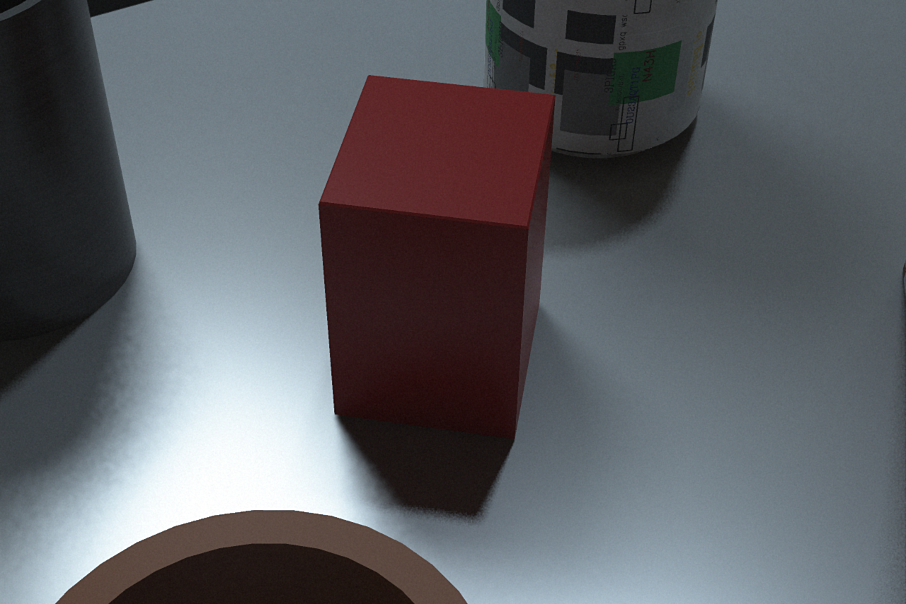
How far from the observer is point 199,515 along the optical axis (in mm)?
331

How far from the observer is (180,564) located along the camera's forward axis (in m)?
0.27

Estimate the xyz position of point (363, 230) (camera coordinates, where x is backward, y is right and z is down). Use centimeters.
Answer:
(-30.8, -2.1, -1.7)

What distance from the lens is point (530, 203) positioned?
1.002 feet

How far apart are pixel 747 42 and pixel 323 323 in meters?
0.21

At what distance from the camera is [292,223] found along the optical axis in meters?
0.41

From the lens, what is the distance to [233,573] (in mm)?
273

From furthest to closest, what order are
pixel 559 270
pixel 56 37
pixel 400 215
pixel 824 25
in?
pixel 824 25
pixel 559 270
pixel 56 37
pixel 400 215

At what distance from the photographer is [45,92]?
1.090ft

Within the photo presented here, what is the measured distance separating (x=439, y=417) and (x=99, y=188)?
11.3 cm

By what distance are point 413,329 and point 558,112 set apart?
0.404ft

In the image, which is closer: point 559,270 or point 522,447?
point 522,447

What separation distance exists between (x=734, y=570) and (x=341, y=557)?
10.7cm

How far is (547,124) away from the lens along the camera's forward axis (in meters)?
0.33

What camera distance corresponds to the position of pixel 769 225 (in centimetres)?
41.4

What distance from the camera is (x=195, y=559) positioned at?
266mm

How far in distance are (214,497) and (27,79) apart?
11.3 centimetres

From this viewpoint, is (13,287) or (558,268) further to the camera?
(558,268)

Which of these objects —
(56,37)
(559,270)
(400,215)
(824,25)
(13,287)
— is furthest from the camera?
(824,25)

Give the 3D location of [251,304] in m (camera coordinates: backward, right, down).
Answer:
(-0.386, -0.058, 0.001)

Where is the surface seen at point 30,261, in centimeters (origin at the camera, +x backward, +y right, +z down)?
(-35.8, -11.4, -1.1)

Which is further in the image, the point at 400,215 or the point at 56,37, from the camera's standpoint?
the point at 56,37

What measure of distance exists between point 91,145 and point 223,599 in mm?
139
